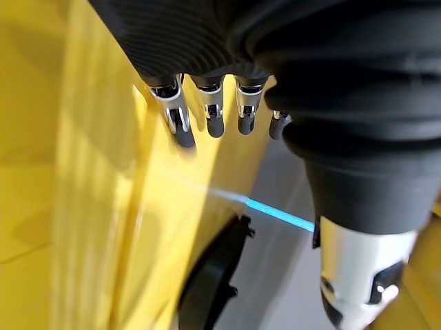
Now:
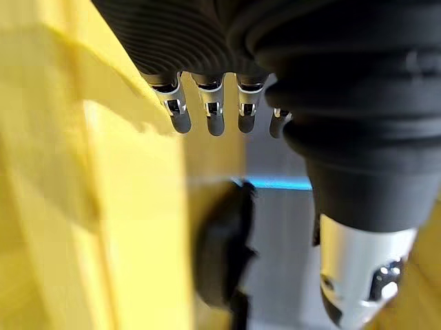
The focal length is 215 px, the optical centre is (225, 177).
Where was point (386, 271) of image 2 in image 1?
on the gripper
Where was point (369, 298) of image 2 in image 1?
on the gripper
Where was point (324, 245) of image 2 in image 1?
on the gripper
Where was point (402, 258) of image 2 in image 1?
on the gripper
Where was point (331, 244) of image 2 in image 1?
on the gripper
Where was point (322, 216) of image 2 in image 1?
on the gripper
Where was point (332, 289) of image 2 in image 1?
on the gripper
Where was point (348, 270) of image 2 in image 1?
on the gripper
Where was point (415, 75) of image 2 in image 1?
on the gripper
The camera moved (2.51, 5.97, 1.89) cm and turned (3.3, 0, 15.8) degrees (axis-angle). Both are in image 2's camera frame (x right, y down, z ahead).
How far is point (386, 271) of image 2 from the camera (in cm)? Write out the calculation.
Same point in image 1: it moves with the camera, so can't triangulate
Estimated depth ≈ 6.0 cm
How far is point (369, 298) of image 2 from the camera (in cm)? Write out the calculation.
Same point in image 1: it moves with the camera, so can't triangulate
Estimated depth ≈ 6.5 cm
